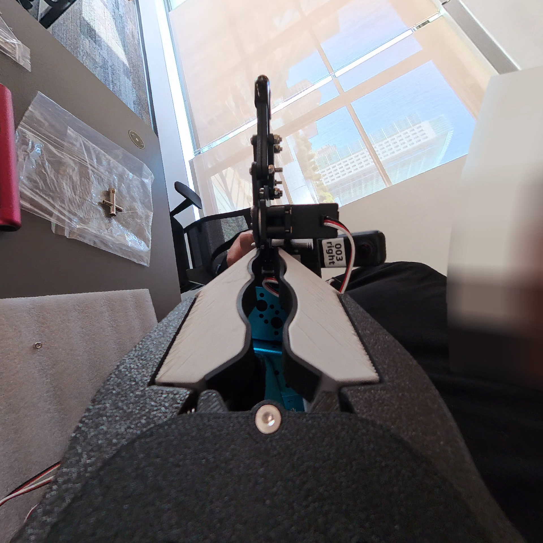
In the actual world, the cross wrench at x=113, y=202 is how far from pixel x=273, y=24?
Answer:
About 3143 millimetres apart.
Kindly provide the distance between pixel x=351, y=360 and the red case at x=7, y=158.
Answer:
That's roughly 346 millimetres.
What's the distance between pixel x=453, y=38 and pixel x=257, y=20?
Answer:
Around 1927 millimetres, point to point.
What's the straight distance from pixel x=136, y=379 over to pixel x=125, y=490?
Answer:
Roughly 26 millimetres in a straight line.
Which is further off, the cross wrench at x=113, y=202 or pixel x=125, y=490?
Answer:
Farther: the cross wrench at x=113, y=202
Can you tell how far the red case at x=7, y=158 is from the camera?
Answer:
Around 220 millimetres.
What distance separates pixel x=351, y=360 from the camera?
Answer:
I'd estimate 69 millimetres.
Roughly how much farther back than pixel x=136, y=379 is pixel x=453, y=38?
Answer:
By about 1569 millimetres.
